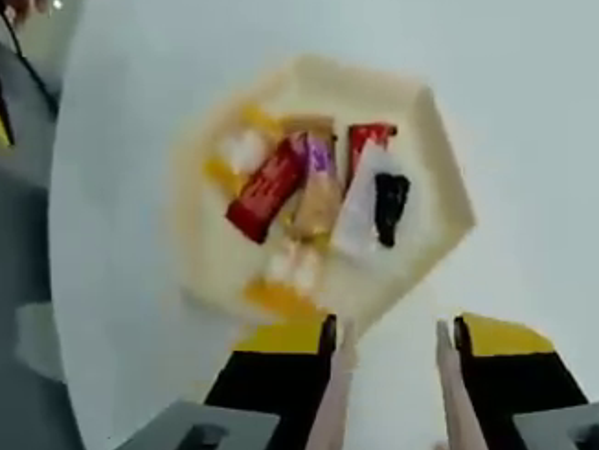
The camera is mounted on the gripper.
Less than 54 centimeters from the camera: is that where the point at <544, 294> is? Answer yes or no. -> Yes.
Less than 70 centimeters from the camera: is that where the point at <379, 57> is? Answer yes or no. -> Yes.
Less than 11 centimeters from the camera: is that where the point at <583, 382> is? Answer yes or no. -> No.
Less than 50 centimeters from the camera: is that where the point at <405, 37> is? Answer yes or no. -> Yes.
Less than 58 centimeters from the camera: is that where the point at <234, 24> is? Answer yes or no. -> Yes.
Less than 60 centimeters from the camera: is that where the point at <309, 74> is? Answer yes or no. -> Yes.
